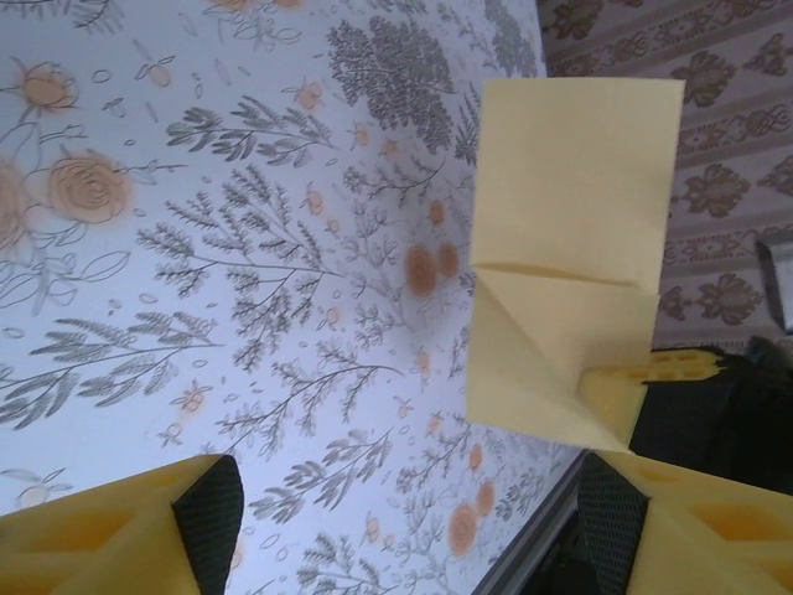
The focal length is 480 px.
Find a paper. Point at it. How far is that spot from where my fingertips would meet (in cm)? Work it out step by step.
Where the fingertips would meet: at (410, 475), depth ≈ 9.4 cm
Paper: at (576, 151), depth ≈ 24.1 cm
Forward = object depth - fingertip depth = 24.1 - 9.4 = 14.7 cm
Right of the fingertips ≈ 8.6 cm
Down from the fingertips ≈ -10.8 cm
Total distance = sqrt(forward^2 + right^2 + down^2) = sqrt(14.7^2 + 8.6^2 + (-10.8)^2) = 20.2 cm
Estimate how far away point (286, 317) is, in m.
0.26
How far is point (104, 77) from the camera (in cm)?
19.8
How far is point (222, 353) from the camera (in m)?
0.23
